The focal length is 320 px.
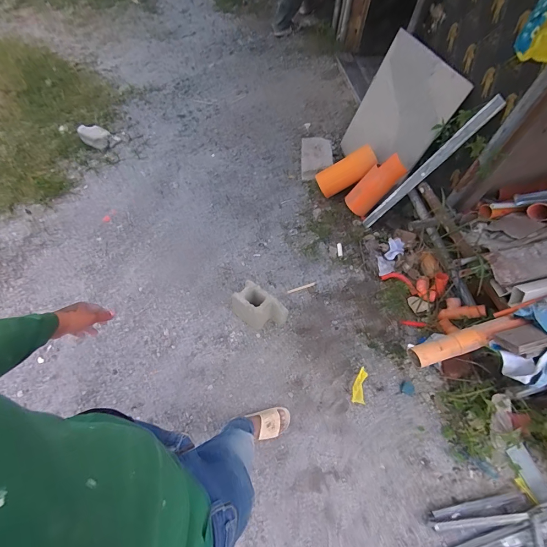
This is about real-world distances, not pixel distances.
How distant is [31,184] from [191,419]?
5.746 feet

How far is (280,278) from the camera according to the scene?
1.790 meters

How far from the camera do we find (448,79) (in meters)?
1.454

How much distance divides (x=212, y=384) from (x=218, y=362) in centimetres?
10.3

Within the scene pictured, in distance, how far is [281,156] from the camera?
2.205 m

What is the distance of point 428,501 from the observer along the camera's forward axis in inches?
51.13

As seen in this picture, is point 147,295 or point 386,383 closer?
point 386,383

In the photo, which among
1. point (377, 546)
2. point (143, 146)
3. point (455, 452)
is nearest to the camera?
point (377, 546)

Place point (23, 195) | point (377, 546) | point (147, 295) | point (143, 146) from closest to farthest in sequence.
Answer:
point (377, 546), point (147, 295), point (23, 195), point (143, 146)

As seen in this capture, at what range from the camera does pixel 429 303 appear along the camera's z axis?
5.497 ft

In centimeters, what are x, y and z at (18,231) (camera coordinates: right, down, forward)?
(-144.8, -23.6, 182.6)

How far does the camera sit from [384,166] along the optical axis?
1717 mm

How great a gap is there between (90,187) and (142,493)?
212.0cm

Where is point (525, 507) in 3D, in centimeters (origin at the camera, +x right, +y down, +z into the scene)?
(97.5, 90.7, 124.5)

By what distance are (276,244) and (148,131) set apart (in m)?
1.327

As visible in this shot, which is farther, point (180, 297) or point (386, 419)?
point (180, 297)

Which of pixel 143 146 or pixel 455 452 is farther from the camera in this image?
pixel 143 146

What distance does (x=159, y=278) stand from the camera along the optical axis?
173.7 cm

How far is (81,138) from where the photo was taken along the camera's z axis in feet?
7.168

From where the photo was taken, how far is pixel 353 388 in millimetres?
1502

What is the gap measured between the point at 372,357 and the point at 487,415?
0.516 metres

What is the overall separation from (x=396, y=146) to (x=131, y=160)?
1686 mm

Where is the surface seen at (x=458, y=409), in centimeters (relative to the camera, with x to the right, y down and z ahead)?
(82.4, 60.4, 143.1)
